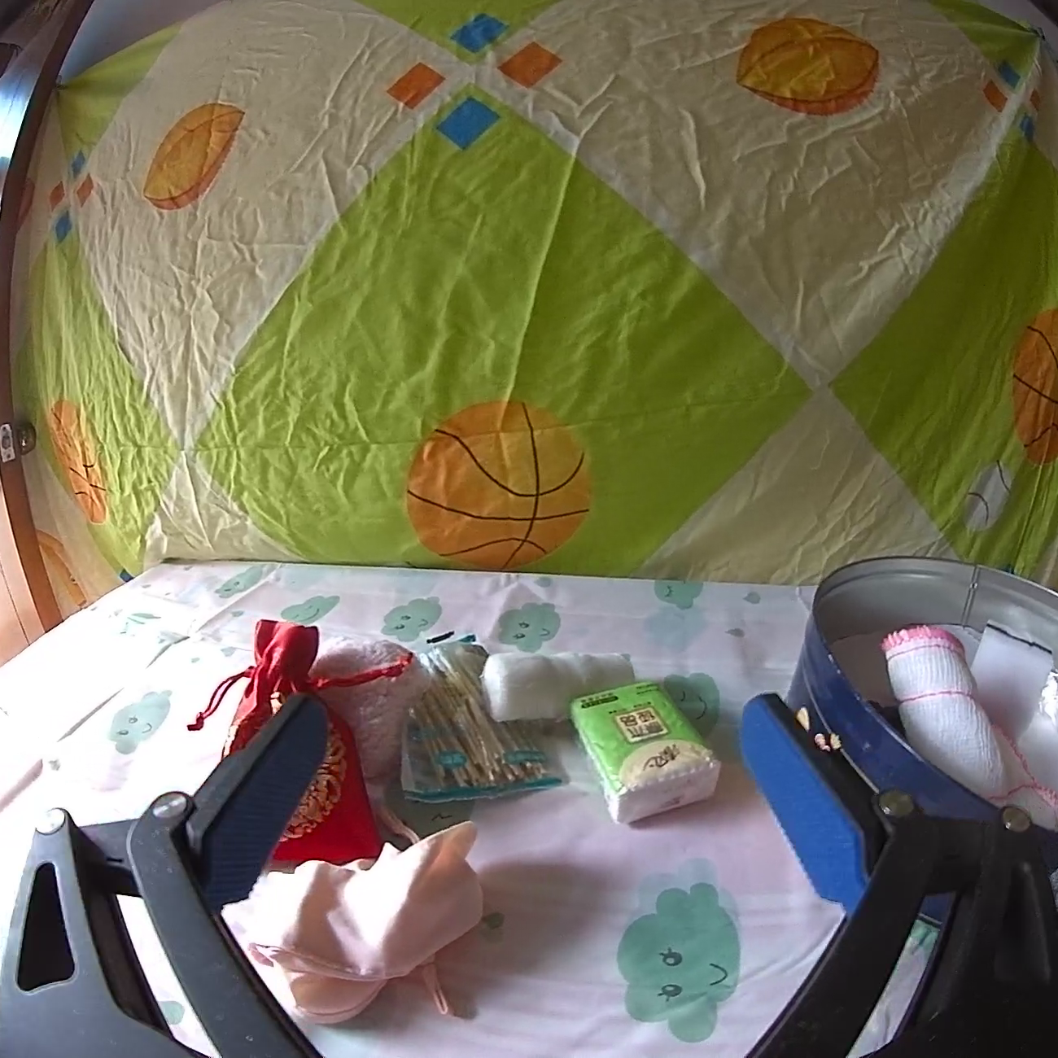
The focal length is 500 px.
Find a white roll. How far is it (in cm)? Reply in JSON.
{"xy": [556, 684], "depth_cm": 24.2}
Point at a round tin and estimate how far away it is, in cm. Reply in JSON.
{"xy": [850, 697], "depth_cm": 15.8}
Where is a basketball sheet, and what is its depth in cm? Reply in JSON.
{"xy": [515, 325], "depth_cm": 32.1}
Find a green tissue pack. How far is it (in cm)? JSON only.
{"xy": [641, 749], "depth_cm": 20.1}
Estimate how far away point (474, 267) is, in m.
0.307
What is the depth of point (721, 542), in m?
0.395
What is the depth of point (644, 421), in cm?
34.2
